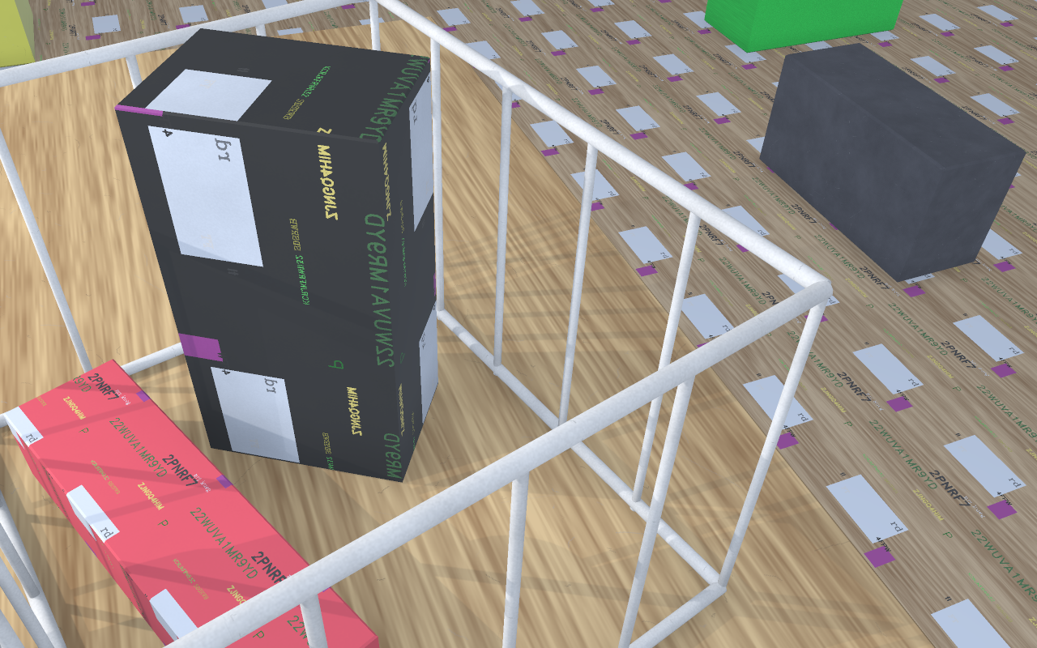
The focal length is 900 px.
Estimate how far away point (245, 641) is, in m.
0.301
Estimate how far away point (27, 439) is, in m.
0.361
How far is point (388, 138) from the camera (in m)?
0.297
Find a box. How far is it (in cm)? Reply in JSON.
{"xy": [295, 242], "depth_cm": 32.1}
